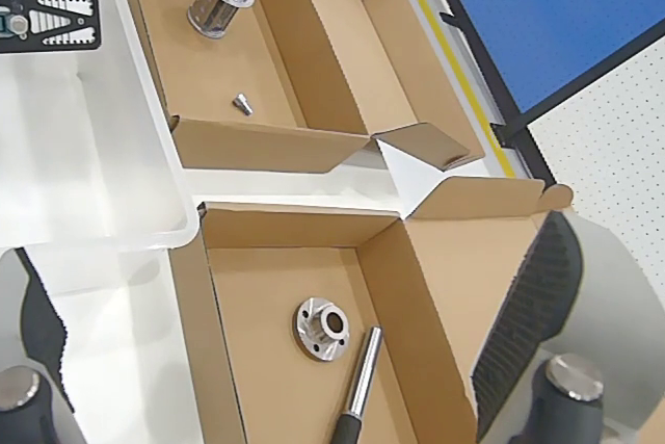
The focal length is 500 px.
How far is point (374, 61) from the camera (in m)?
0.682
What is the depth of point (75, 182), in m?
0.370
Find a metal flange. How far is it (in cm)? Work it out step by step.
Pixel: (324, 329)
Edge pixels: (322, 298), (322, 361)
Size in pixels = 361 − 298 = 63 px
Real size ≈ 5.0 cm
Depth = focal length × real size / size in pixels = 500 × 5.0 / 63 = 39.7 cm
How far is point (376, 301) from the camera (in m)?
0.467
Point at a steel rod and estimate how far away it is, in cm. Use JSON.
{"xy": [350, 429], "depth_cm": 37.4}
